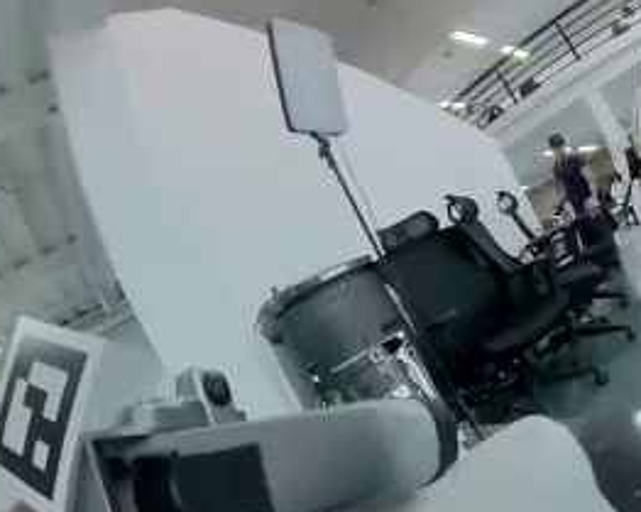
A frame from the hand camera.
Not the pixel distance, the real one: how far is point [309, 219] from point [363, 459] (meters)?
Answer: Straight-line distance, point [309, 219] to point [363, 459]: 1.95 meters.
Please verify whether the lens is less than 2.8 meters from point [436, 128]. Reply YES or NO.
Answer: NO
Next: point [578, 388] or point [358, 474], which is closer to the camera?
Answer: When point [578, 388] and point [358, 474] are compared by distance to the camera, the closer is point [358, 474].
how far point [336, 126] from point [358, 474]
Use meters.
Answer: The actual distance between point [336, 126] and point [358, 474] is close to 1.47 meters.
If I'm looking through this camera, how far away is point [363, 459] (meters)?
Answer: Relative to the camera, point [363, 459] sits at a depth of 0.08 meters.
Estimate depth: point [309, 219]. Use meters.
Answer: Seen from the camera, point [309, 219] lies at a depth of 2.02 meters.
